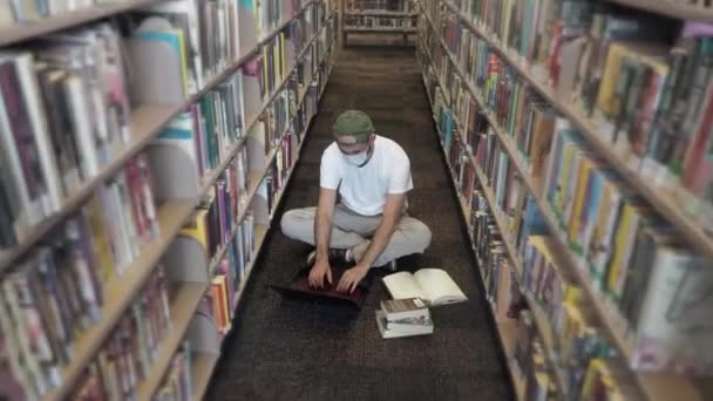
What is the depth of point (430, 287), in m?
2.51
